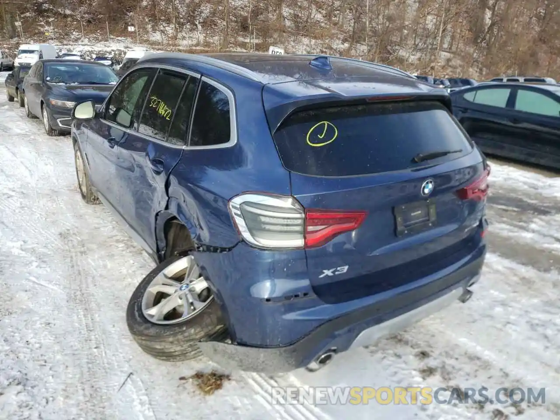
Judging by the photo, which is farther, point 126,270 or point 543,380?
point 126,270

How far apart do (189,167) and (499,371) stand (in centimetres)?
235

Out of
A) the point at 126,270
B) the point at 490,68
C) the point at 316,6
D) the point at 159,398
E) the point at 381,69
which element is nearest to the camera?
the point at 159,398

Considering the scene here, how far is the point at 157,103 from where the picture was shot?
137 inches

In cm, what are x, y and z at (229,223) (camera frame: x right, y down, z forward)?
(-26, 7, 235)

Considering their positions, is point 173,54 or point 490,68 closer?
point 173,54

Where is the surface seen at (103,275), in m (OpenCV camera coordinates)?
(-1.57, 0.58, 4.02)

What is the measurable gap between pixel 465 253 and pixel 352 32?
50.5 meters

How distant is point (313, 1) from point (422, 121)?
5841 centimetres

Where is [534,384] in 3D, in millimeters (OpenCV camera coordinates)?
(1575, 1080, 2807)

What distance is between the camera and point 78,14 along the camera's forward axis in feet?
166

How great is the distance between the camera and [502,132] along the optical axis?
28.0 feet

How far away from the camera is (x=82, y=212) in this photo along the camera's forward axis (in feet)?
18.0

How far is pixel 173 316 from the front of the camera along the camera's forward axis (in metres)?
3.02

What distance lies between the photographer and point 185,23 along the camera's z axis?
52.2m

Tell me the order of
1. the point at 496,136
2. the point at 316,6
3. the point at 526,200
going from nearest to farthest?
1. the point at 526,200
2. the point at 496,136
3. the point at 316,6

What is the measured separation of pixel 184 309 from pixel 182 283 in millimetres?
188

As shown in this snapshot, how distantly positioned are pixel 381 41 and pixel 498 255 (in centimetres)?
4443

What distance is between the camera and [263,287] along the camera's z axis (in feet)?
7.39

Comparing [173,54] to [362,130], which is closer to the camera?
[362,130]

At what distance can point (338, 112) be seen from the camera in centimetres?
248

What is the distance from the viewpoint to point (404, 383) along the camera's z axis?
280 cm

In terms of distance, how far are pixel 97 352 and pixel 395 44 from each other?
156ft
